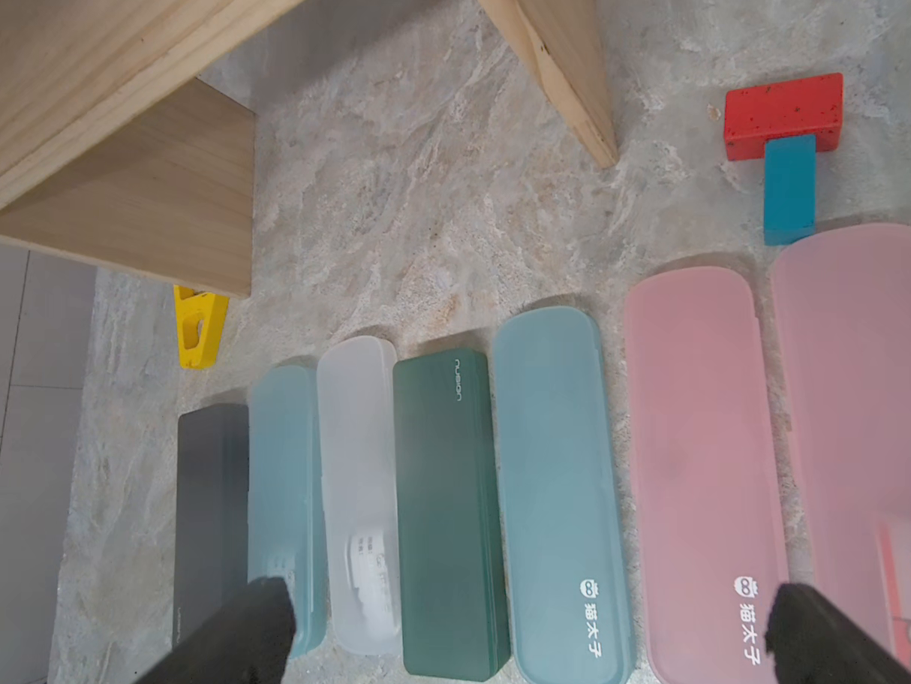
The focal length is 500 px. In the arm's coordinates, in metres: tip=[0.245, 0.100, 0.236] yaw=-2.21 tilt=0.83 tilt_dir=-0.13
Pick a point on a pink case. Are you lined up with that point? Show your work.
Pink case: at (702, 446)
Where the gripper would land if lowered straight down: (716, 493)
Error right in the picture ≈ -0.006 m
Error up in the picture ≈ 0.024 m
Picture right, in the arm's axes = (cos(yaw), sin(yaw)) = (cos(-2.21), sin(-2.21)) = (-0.597, -0.803)
Picture up, in the arm's axes = (-sin(yaw), cos(yaw)) = (0.803, -0.597)
Move = error right × picture right + error up × picture up = -0.006 × (-0.597, -0.803) + 0.024 × (0.803, -0.597) = (0.023, -0.010) m
New position = tip + move = (0.245, 0.100) + (0.023, -0.010) = (0.268, 0.090) m
Length of the move = √(0.023² + (-0.010)²) = 0.025 m
Lined up (within 0.02 m)? 0.025 ≥ 0.02, so no
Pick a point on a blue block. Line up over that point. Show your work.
Blue block: at (786, 152)
Where the gripper would land if lowered straight down: (716, 493)
Error right in the picture ≈ 0.055 m
Error up in the picture ≈ 0.173 m
Picture right, in the arm's axes = (cos(yaw), sin(yaw)) = (cos(-2.21), sin(-2.21)) = (-0.597, -0.803)
Picture up, in the arm's axes = (-sin(yaw), cos(yaw)) = (0.803, -0.597)
Move = error right × picture right + error up × picture up = 0.055 × (-0.597, -0.803) + 0.173 × (0.803, -0.597) = (0.106, -0.147) m
New position = tip + move = (0.245, 0.100) + (0.106, -0.147) = (0.351, -0.047) m
Length of the move = √(0.106² + (-0.147)²) = 0.181 m
Lined up already (within 0.02 m)? 0.181 ≥ 0.02, so no
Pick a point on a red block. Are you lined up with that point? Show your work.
Red block: at (786, 108)
Where the gripper would land if lowered straight down: (716, 493)
Error right in the picture ≈ 0.057 m
Error up in the picture ≈ 0.195 m
Picture right, in the arm's axes = (cos(yaw), sin(yaw)) = (cos(-2.21), sin(-2.21)) = (-0.597, -0.803)
Picture up, in the arm's axes = (-sin(yaw), cos(yaw)) = (0.803, -0.597)
Move = error right × picture right + error up × picture up = 0.057 × (-0.597, -0.803) + 0.195 × (0.803, -0.597) = (0.123, -0.162) m
New position = tip + move = (0.245, 0.100) + (0.123, -0.162) = (0.368, -0.062) m
Length of the move = √(0.123² + (-0.162)²) = 0.203 m
Lined up (within 0.02 m)? 0.203 ≥ 0.02, so no
